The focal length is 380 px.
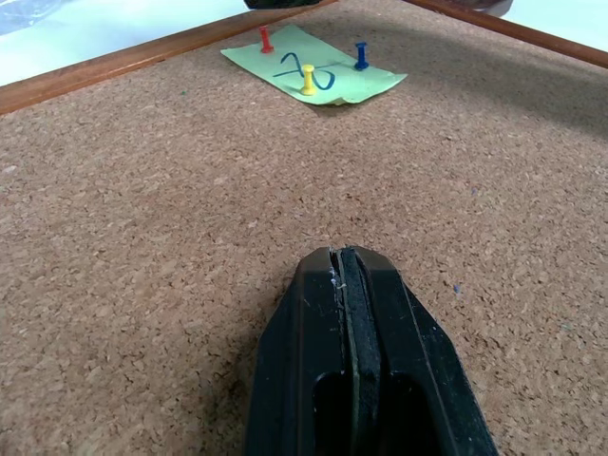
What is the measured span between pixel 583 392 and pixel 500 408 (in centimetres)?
2.2

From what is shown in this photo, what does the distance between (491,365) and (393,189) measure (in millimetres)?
62

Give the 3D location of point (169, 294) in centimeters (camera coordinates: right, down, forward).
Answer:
(-3.4, 1.7, 9.6)

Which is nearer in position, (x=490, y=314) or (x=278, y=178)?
(x=490, y=314)

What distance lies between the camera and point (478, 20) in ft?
0.781

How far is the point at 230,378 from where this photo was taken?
0.083 meters

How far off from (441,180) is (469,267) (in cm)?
3.8

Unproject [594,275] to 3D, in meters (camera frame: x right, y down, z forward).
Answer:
(0.085, 0.014, 0.108)

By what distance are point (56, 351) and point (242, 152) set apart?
84mm

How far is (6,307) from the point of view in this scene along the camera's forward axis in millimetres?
91

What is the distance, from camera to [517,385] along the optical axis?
8.6cm

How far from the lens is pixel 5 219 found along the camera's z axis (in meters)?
0.109

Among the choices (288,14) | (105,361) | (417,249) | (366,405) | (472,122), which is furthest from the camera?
(288,14)

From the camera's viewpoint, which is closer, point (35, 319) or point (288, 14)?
point (35, 319)

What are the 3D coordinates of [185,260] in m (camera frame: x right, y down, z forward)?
(-0.033, 0.009, 0.103)

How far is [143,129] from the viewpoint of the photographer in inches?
5.60

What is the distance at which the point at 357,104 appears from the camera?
6.44 inches

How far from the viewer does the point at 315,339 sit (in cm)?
6.4

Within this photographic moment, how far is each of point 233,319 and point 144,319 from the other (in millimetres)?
21

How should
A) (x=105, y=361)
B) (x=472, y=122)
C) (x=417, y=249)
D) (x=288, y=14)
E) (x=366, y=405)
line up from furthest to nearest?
(x=288, y=14) > (x=472, y=122) > (x=417, y=249) > (x=105, y=361) > (x=366, y=405)

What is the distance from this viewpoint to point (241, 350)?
8.8cm

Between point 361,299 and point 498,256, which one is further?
point 498,256

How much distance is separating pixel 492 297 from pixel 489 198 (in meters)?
0.042
